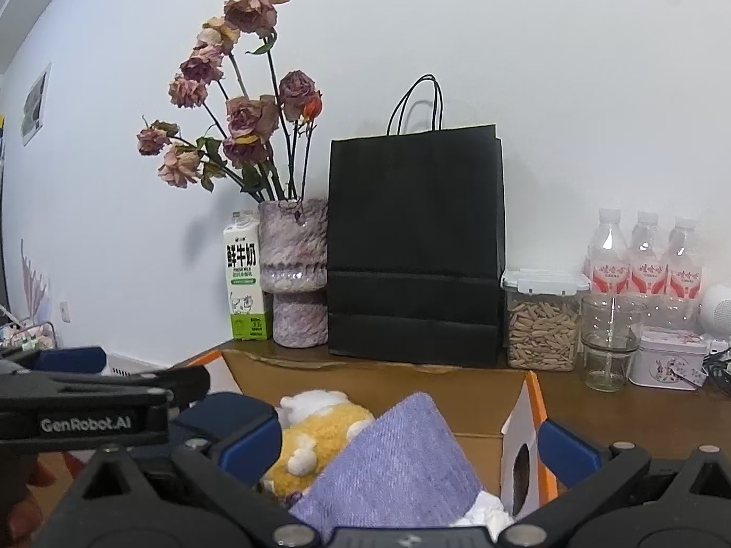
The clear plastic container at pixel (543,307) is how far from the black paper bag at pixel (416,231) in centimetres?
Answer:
20.0 cm
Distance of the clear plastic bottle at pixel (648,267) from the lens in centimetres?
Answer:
49.5 cm
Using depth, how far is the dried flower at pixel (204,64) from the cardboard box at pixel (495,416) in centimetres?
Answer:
57.8 cm
